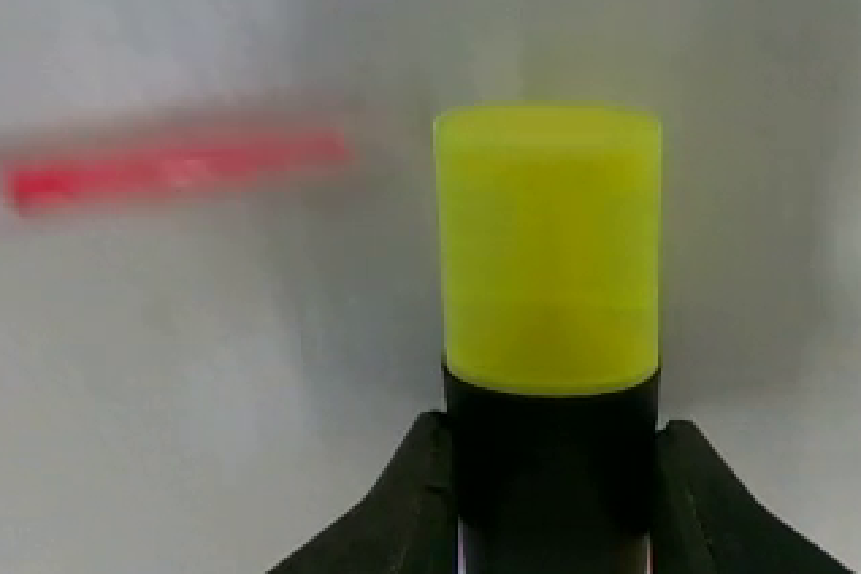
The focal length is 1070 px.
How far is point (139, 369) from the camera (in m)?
0.159
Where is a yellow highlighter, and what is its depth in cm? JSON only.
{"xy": [550, 190], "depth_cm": 11.5}
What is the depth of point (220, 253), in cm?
15.0
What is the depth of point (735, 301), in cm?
15.0
